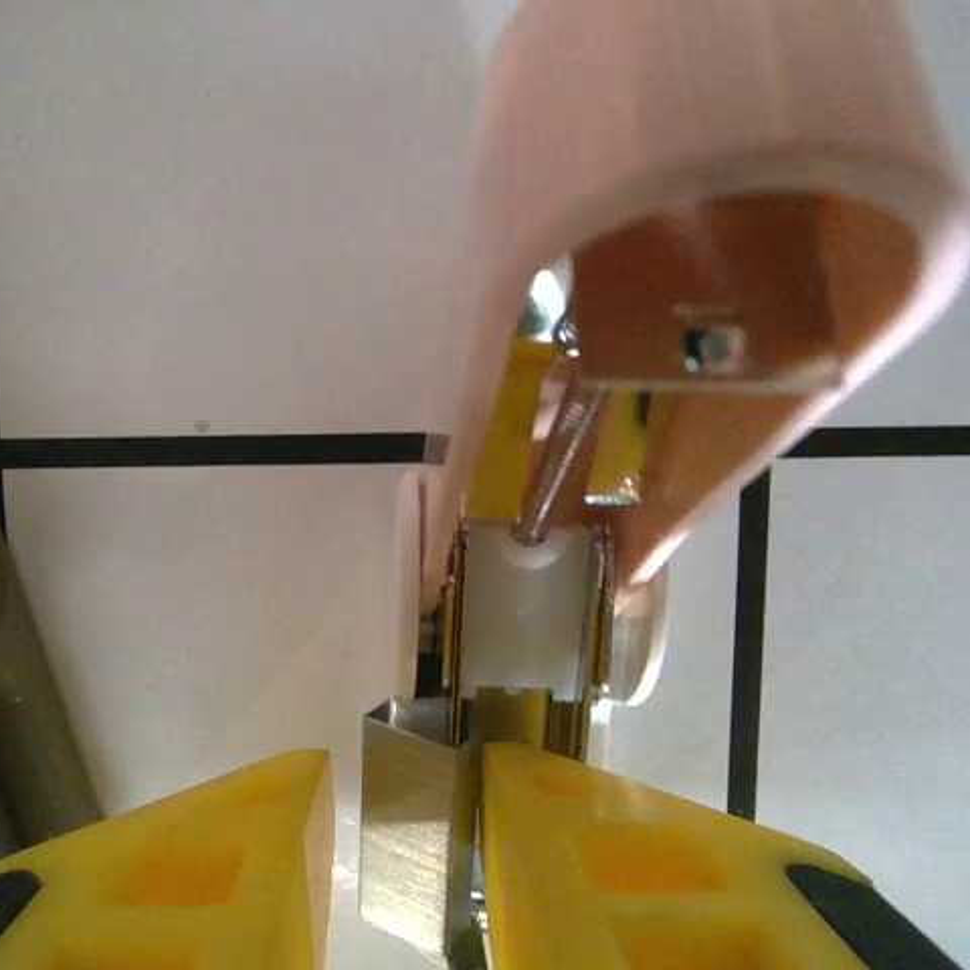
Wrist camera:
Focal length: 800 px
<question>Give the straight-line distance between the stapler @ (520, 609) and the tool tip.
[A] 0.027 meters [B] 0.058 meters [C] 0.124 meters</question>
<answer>A</answer>
